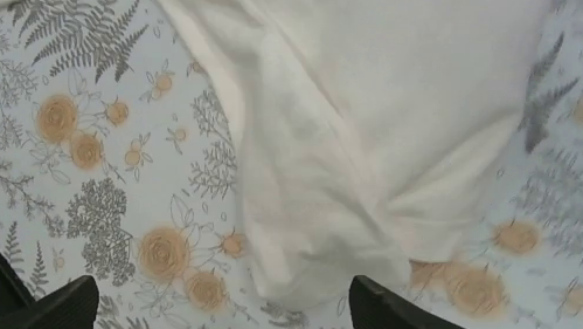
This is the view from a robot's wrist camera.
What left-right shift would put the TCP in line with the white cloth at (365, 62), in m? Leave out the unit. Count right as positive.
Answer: 0.090
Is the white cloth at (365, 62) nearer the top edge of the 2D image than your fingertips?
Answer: yes
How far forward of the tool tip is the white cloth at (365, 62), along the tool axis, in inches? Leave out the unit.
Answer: 7.6
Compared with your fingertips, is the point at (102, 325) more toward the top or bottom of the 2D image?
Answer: bottom
